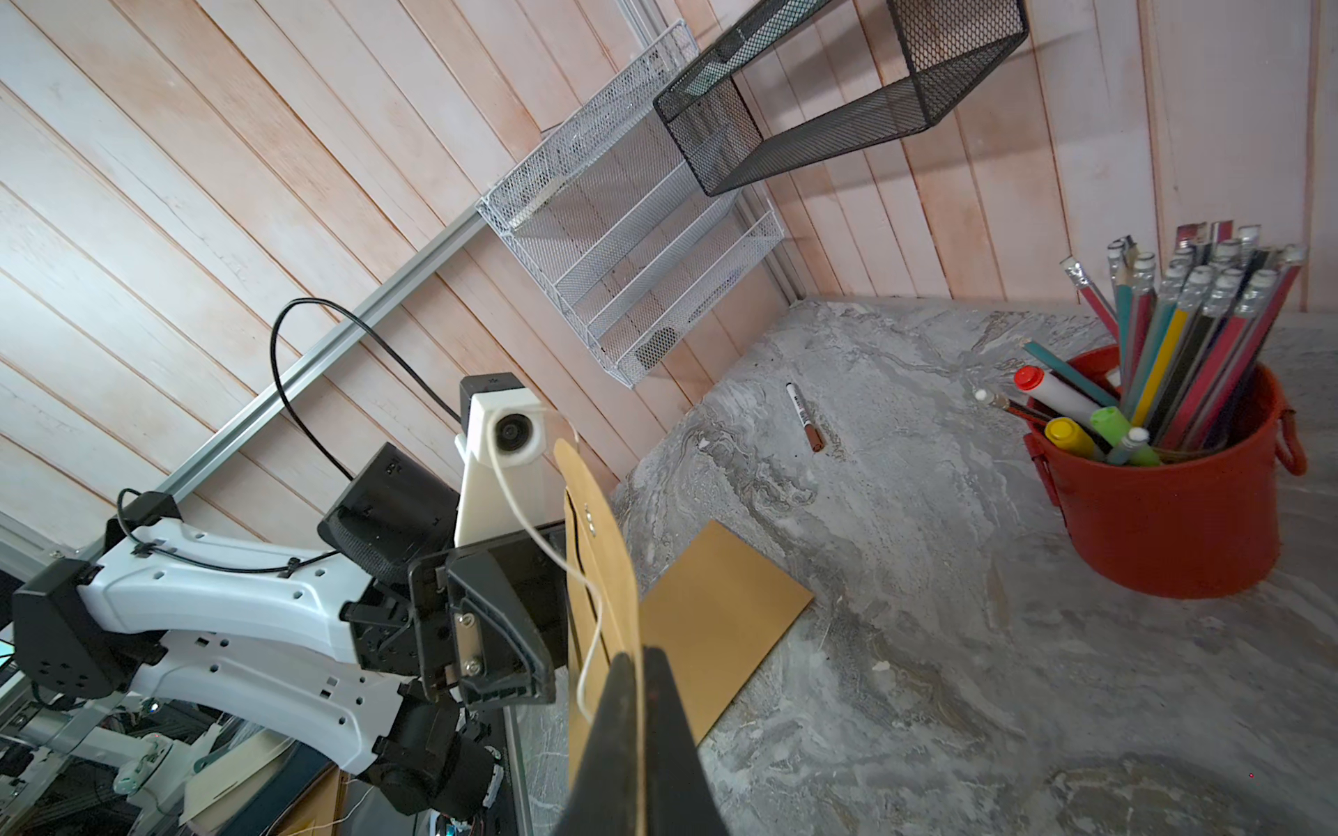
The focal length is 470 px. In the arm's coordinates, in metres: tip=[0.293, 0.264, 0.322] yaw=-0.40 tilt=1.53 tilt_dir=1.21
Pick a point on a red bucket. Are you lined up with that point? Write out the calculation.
Red bucket: at (1173, 529)
Going straight down, the gripper lands: below the image
Gap right in the image ~ 0.181 m
Gap up in the image ~ 0.137 m
Image right, in the arm's axes = (cos(yaw), sin(yaw)) = (cos(-0.40), sin(-0.40)) = (0.921, -0.389)
Image up, in the arm's axes = (-sin(yaw), cos(yaw)) = (0.389, 0.921)
Move = gap right * image right + gap up * image up = 0.181 * (0.921, -0.389) + 0.137 * (0.389, 0.921) = (0.220, 0.056) m
New position = tip + move = (0.293, 0.264) + (0.220, 0.056) = (0.513, 0.320) m
Length of the move = sqrt(0.220**2 + 0.056**2) = 0.227 m
Lined up (within 0.02 m)? 0.227 >= 0.02, so no
